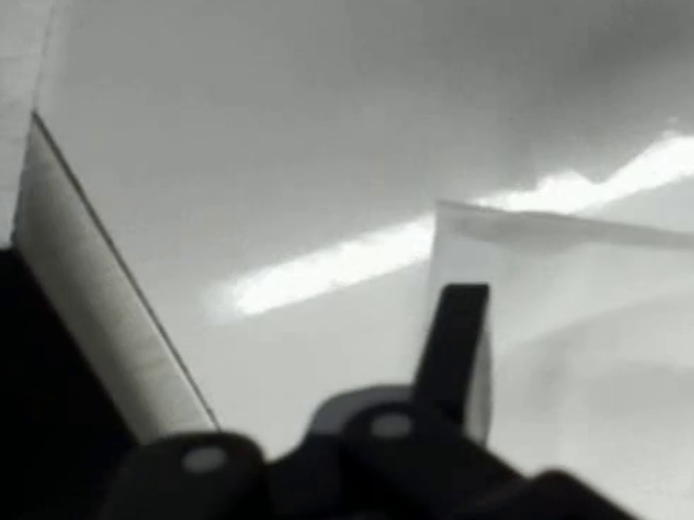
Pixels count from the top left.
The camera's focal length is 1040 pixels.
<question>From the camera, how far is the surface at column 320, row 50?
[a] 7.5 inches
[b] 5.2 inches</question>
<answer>[a] 7.5 inches</answer>
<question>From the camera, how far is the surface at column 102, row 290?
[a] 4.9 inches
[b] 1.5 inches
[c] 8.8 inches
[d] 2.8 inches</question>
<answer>[c] 8.8 inches</answer>
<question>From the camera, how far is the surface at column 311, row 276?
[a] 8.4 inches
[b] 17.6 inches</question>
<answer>[a] 8.4 inches</answer>
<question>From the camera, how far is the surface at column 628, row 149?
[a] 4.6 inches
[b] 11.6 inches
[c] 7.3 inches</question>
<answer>[c] 7.3 inches</answer>
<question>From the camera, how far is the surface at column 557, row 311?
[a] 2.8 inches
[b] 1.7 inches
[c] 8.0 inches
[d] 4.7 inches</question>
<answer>[c] 8.0 inches</answer>
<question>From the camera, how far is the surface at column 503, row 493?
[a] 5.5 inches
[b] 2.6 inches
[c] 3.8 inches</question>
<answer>[c] 3.8 inches</answer>
